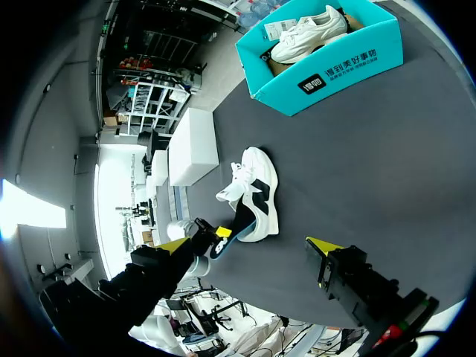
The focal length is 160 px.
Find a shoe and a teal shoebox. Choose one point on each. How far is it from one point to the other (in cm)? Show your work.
Shoe: at (253, 185), depth ≈ 44.4 cm
Teal shoebox: at (298, 85), depth ≈ 28.6 cm
Difference across the image ≈ 24.5 cm
Depth difference = 44.4 - 28.6 = 15.8 cm
Total distance = sqrt(difference across the image^2 + depth difference^2) = sqrt(24.5^2 + 15.8^2) = 29.2 cm
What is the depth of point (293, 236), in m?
0.419
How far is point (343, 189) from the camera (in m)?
0.318
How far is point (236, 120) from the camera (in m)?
0.612
